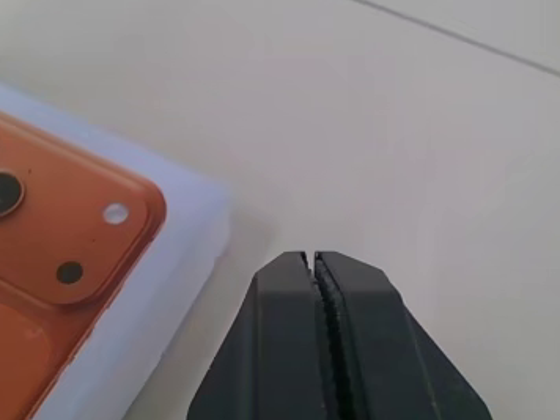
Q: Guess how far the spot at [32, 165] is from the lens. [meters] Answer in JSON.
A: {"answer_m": 0.146}
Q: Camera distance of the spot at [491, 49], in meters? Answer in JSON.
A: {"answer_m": 0.223}
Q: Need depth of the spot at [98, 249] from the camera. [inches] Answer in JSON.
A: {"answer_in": 5.3}
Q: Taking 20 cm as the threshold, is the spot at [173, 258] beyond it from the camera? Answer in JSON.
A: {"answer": false}
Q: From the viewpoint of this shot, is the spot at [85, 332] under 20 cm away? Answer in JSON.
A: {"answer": true}
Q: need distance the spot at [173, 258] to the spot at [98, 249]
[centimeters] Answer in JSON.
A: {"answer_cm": 1.7}
